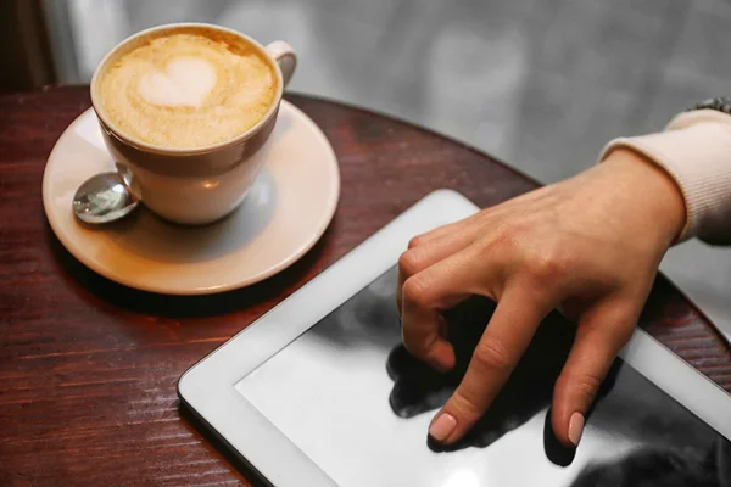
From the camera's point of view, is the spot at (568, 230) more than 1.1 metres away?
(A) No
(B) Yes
(A)
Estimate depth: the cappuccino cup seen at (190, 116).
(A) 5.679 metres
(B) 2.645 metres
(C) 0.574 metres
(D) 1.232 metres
(C)
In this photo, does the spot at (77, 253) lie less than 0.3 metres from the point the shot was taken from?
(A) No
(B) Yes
(A)
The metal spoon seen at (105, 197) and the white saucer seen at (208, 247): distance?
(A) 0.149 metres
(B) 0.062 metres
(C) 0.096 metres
(B)
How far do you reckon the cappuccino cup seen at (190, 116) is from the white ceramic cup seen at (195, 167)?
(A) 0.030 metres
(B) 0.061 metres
(A)
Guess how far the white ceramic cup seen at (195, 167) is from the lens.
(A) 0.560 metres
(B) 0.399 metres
(A)
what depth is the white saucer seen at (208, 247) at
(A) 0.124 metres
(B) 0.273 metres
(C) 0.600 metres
(C)
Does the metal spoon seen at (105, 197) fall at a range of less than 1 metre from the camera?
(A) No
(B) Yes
(B)
